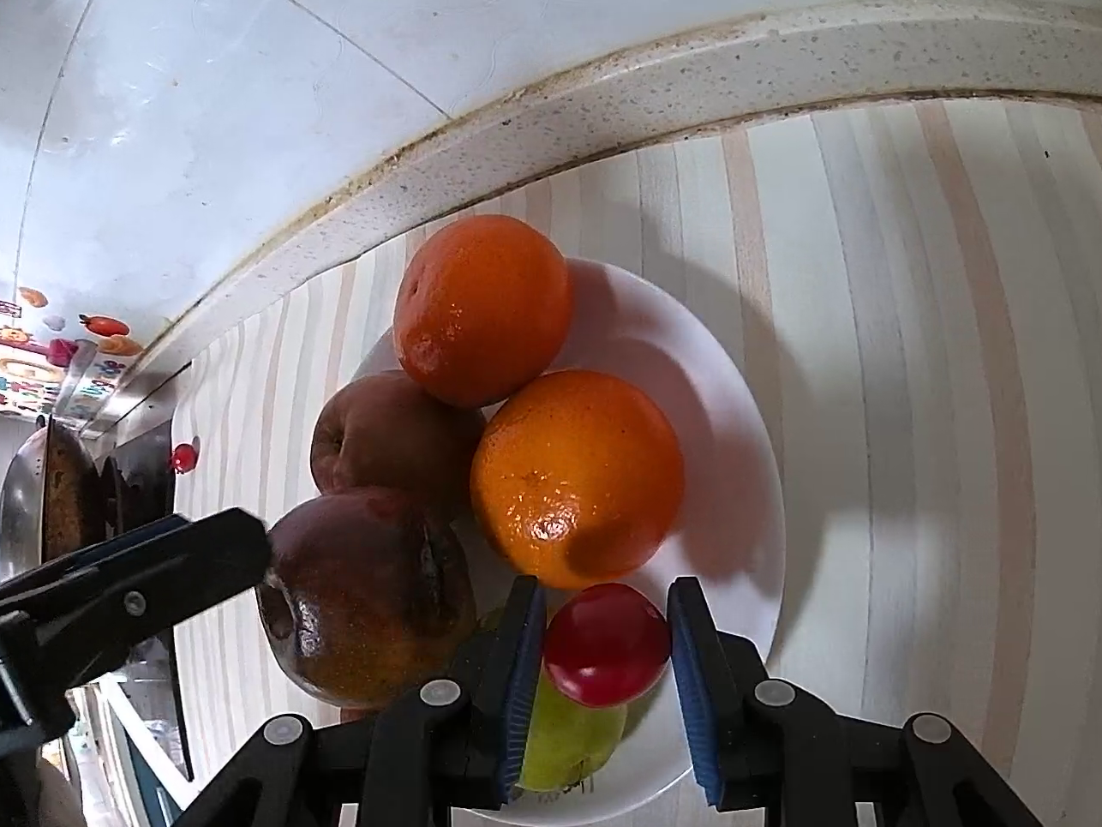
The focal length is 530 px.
The distance between the lens and the orange at <576, 480> is 13.5 cm.
The distance between the lens and the small red fruit at <605, 650> is 10.6 cm.
The distance between the lens and the dark red apple at <367, 600> is 11.7 cm.
The distance between the lens and the white plate is 16.8 cm.
